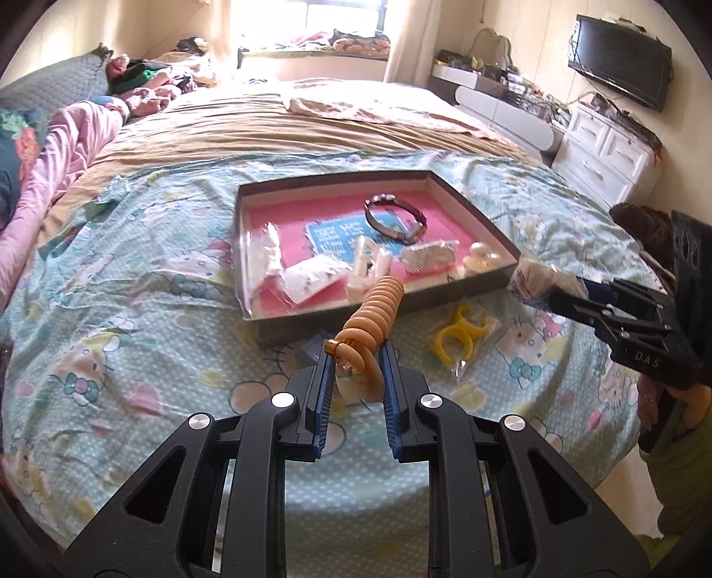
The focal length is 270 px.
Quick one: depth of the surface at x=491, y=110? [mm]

approximately 1557mm

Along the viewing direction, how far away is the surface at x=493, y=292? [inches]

approximately 11.4in

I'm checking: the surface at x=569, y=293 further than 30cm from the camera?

no

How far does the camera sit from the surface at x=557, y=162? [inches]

approximately 46.3in

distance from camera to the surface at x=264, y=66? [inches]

approximately 75.7in

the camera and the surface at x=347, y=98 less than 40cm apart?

no

